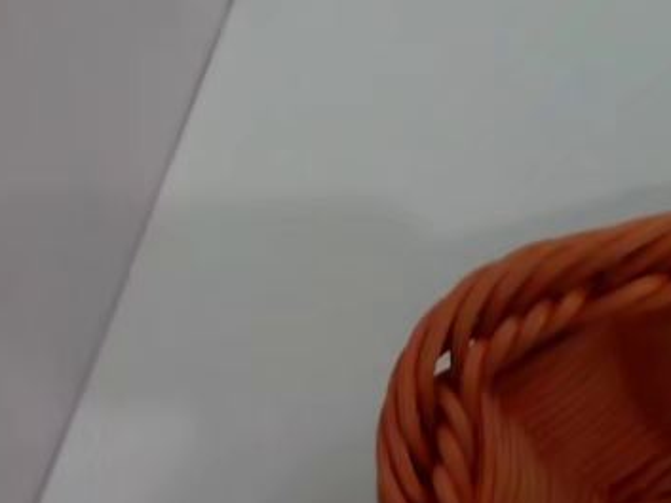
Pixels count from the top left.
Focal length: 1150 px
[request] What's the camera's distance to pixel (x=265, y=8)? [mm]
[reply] around 321 millimetres
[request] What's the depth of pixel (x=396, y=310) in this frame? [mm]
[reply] around 299 millimetres
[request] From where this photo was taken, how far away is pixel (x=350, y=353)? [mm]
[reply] around 300 millimetres
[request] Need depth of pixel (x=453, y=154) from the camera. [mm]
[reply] around 300 millimetres
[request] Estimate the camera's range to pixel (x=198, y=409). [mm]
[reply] around 309 millimetres
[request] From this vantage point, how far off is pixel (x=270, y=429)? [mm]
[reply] around 304 millimetres
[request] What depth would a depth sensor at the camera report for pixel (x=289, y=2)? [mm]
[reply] around 320 millimetres
